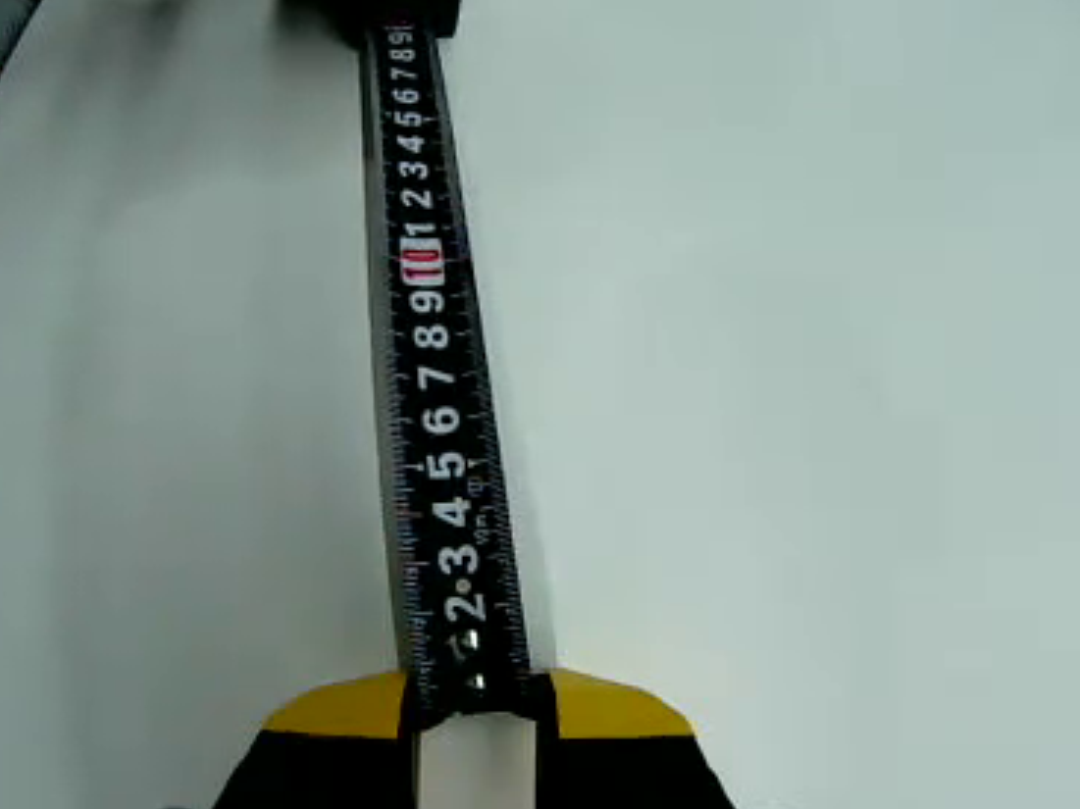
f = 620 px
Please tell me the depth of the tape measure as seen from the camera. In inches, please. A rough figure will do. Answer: About 5 inches.
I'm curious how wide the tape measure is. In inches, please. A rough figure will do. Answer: The tape measure: about 1 inch.
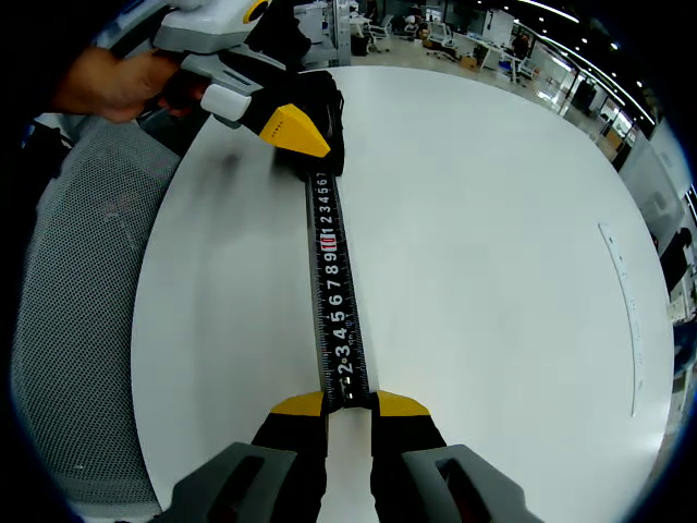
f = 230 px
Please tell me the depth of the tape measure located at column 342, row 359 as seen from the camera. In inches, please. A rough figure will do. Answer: About 4 inches.
